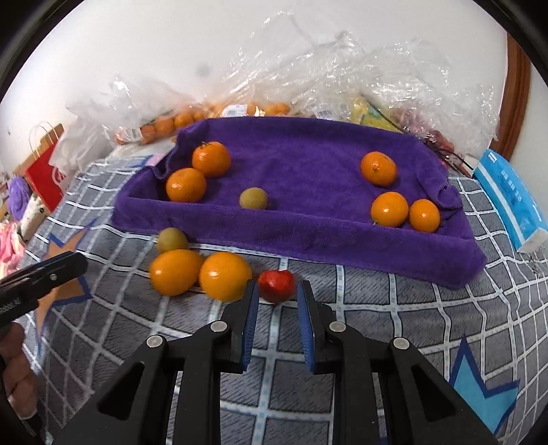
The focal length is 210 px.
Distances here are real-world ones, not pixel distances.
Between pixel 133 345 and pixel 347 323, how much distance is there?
0.152 m

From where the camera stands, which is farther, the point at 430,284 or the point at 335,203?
the point at 335,203

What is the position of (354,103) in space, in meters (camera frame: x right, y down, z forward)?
(0.124, -0.210, 0.279)

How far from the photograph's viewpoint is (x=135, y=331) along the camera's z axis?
0.117 meters

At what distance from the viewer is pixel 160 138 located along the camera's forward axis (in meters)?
0.349

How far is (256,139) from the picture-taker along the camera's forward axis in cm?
28.5

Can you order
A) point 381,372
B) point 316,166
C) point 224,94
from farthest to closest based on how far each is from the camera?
1. point 224,94
2. point 316,166
3. point 381,372

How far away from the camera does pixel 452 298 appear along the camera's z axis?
0.124 m

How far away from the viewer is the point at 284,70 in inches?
11.53

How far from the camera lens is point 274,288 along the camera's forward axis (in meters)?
0.124

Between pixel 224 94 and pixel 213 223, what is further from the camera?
pixel 224 94

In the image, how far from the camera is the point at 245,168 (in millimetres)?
241

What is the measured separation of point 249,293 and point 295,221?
0.060 metres

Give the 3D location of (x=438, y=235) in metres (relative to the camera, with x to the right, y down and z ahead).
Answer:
(0.122, 0.002, 0.126)

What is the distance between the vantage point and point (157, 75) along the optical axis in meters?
0.340

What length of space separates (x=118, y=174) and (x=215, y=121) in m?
0.182

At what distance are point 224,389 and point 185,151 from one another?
257mm

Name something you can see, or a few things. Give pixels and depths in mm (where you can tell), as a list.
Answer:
- small red fruit (275, 285): 124 mm
- blue tissue pack (510, 202)
- small green-yellow fruit (253, 198): 176 mm
- purple towel tray (309, 236): 146 mm
